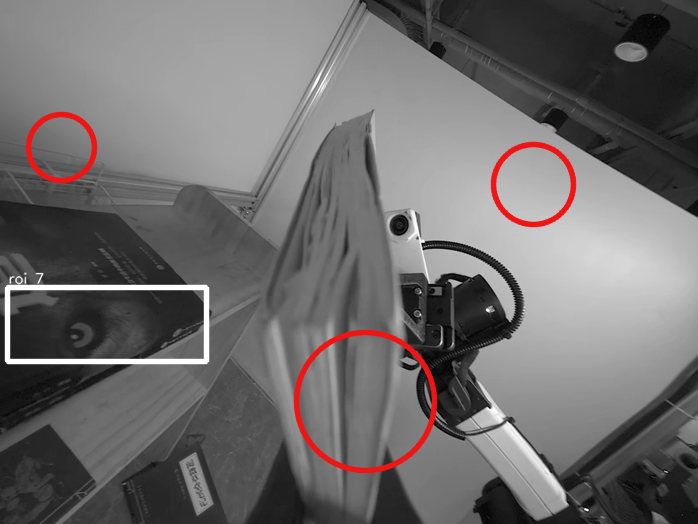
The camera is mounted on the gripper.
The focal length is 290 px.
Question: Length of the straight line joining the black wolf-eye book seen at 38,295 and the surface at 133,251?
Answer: 9.0 centimeters.

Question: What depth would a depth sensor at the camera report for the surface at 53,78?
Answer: 33.3 centimeters.

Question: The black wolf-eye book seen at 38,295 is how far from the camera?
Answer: 17.0 centimeters.

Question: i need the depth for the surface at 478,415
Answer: 38.3 centimeters.

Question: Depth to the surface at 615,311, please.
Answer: 67.4 centimeters.

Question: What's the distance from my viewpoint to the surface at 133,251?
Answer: 25.5 centimeters.

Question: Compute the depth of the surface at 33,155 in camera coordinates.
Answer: 36.1 centimeters.

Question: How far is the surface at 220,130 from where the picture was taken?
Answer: 59.8 centimeters.

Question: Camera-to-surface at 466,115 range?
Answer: 70.1 centimeters.

